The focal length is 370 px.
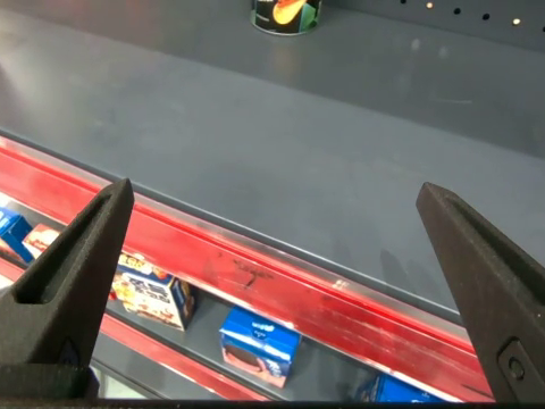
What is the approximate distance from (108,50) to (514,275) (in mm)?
310

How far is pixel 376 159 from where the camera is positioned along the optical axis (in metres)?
0.223

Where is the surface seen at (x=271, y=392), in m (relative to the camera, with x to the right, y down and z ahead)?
(-0.002, 0.242, 0.477)

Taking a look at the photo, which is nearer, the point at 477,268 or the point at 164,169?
the point at 477,268

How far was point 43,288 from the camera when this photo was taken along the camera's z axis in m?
0.079

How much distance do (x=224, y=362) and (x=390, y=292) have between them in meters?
0.382

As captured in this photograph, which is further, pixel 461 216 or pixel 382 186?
pixel 382 186

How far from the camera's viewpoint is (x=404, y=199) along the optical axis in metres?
0.206

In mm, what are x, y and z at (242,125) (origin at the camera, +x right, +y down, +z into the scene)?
(-20, -51, 239)

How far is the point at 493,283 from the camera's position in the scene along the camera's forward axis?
88mm

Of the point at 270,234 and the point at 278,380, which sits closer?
the point at 270,234

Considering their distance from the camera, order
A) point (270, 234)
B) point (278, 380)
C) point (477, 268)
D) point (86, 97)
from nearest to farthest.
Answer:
point (477, 268) < point (270, 234) < point (86, 97) < point (278, 380)

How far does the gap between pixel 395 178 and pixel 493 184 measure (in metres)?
0.054

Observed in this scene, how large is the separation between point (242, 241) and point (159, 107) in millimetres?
120

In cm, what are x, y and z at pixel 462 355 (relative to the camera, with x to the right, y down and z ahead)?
(8.4, 6.7, 17.0)

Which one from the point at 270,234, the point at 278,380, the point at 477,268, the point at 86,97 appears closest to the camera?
the point at 477,268

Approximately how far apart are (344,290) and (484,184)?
0.105 meters

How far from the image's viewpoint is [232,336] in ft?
1.417

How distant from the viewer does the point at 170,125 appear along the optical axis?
0.239 metres

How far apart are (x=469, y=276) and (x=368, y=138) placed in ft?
0.488

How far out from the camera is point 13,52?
28.3 centimetres

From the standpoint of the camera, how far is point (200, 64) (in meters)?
0.279

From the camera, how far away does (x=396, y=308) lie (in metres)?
0.172
